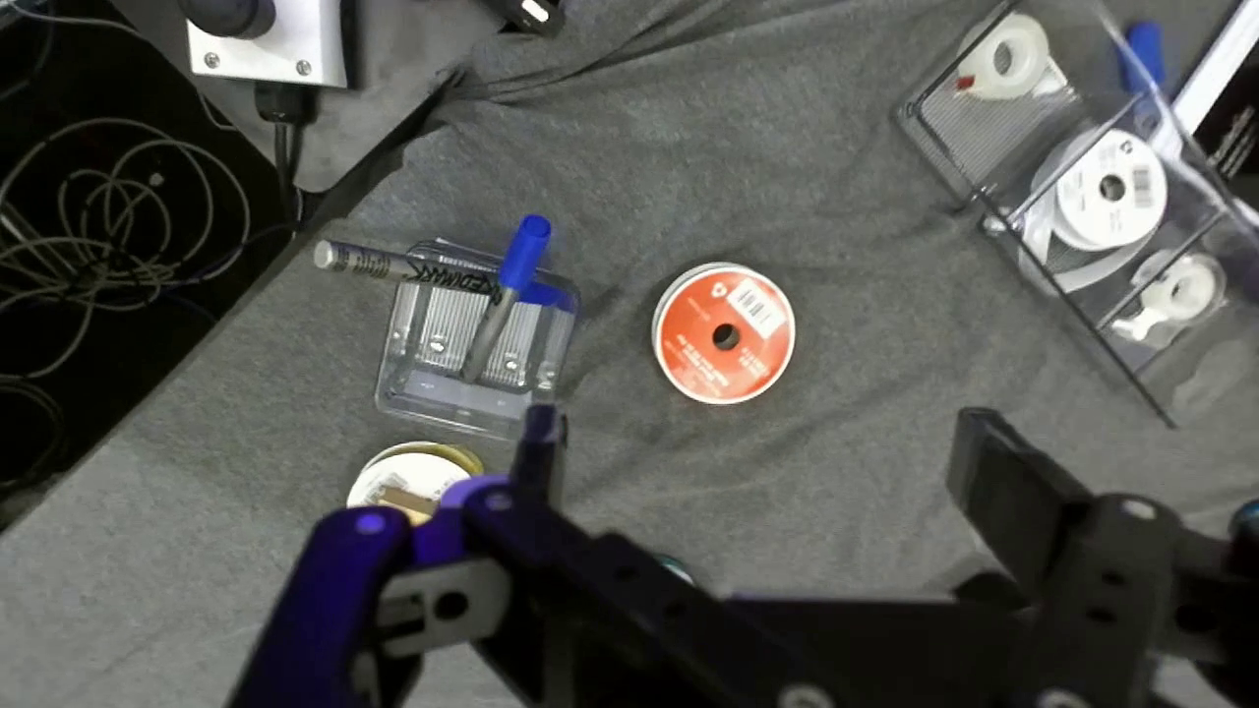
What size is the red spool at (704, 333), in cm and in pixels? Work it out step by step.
True size: about 10.6 cm
Edge pixels: (651, 333), (795, 333)
Apparent size = 795 - 651 = 144 px
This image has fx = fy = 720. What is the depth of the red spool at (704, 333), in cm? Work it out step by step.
Distance from the camera = focal length * true size / apparent size = 720 * 10.6 / 144 = 53.0 cm
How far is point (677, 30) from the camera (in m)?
0.471
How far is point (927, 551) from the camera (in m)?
0.622
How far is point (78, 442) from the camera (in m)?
1.232
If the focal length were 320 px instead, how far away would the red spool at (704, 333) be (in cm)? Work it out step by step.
Distance from the camera = focal length * true size / apparent size = 320 * 10.6 / 144 = 23.6 cm
